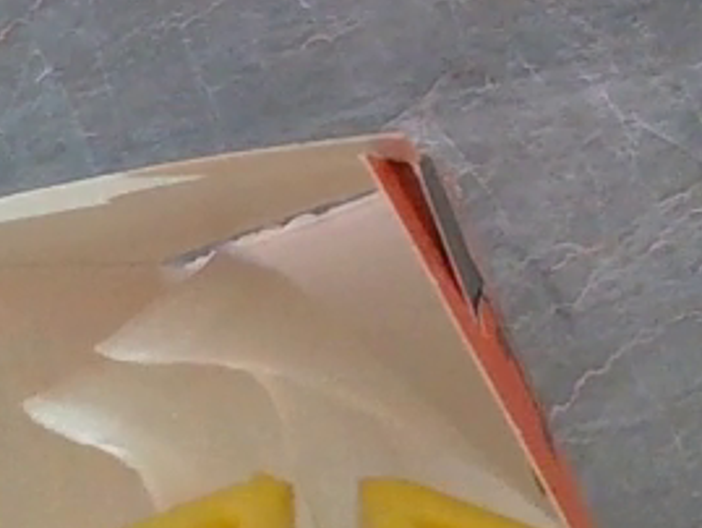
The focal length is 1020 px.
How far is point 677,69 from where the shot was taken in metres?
0.21

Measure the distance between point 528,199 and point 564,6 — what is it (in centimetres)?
4.1

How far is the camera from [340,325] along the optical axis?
0.20 m

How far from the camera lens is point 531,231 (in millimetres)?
206

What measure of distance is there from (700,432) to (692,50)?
7.6 cm

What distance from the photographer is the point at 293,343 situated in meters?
0.20

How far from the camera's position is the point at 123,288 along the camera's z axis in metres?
0.20

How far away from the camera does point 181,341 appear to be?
0.20 m

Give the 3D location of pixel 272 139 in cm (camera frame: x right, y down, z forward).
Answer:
(-1.6, -2.5, 20.6)

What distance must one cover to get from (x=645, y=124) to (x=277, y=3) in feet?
0.26

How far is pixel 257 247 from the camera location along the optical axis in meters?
0.20

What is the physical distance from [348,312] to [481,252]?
0.03m

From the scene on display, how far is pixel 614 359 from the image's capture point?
0.20 metres

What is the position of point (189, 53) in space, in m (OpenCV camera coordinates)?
(-0.033, -0.043, 0.206)

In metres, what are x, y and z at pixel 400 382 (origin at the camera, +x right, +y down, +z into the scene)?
(0.009, 0.022, 0.198)

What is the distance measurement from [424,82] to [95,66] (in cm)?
6.8

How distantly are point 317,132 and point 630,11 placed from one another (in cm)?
6.9

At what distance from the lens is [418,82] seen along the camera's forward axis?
206 mm
